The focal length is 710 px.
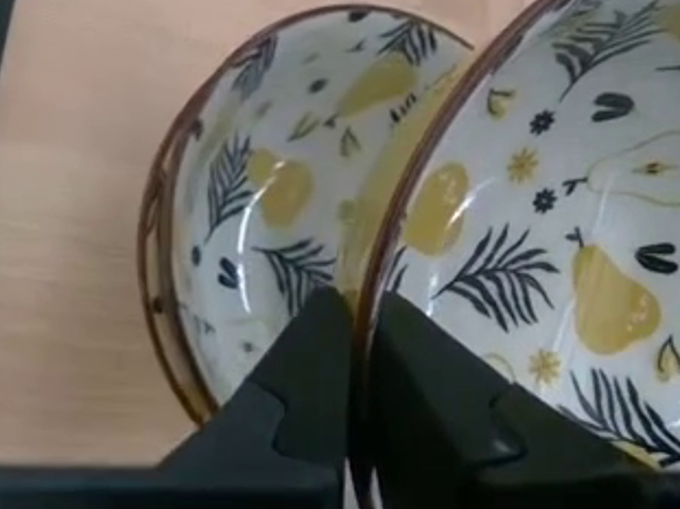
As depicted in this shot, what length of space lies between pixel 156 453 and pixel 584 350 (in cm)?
13.9

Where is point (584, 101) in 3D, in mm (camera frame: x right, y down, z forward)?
(49, -31, 146)

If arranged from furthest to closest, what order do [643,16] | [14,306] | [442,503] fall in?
[14,306] → [643,16] → [442,503]

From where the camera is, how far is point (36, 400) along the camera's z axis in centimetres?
21.3

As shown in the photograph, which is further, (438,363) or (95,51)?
(95,51)

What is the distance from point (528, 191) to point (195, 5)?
0.151m

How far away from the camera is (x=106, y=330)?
22.4 centimetres

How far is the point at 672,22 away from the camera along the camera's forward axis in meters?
0.137

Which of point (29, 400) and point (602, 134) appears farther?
point (29, 400)

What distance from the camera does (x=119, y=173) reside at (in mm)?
228

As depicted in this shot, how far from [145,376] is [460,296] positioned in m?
0.125

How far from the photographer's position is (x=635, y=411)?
160 mm

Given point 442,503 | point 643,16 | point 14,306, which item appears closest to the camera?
point 442,503

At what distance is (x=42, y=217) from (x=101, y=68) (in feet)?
0.175

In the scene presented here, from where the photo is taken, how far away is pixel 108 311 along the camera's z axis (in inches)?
8.85

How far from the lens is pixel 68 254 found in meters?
0.220

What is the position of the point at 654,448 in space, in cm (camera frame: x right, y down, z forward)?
(6.7, 4.1, 15.8)

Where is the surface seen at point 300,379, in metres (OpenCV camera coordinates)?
(-0.004, 0.013, 0.075)

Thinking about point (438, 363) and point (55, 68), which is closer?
point (438, 363)

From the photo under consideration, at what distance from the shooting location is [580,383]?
159 mm

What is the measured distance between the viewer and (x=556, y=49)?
0.441 ft

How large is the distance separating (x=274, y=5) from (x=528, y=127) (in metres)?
0.146

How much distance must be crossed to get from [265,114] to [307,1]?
125 millimetres
